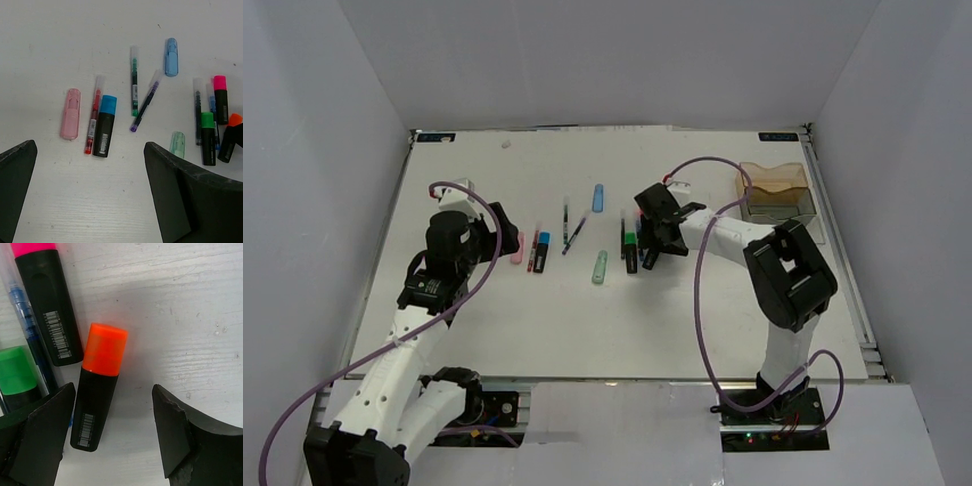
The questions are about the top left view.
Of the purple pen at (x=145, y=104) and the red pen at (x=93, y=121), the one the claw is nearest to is the red pen.
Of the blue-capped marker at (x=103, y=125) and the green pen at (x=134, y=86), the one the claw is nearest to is the blue-capped marker.
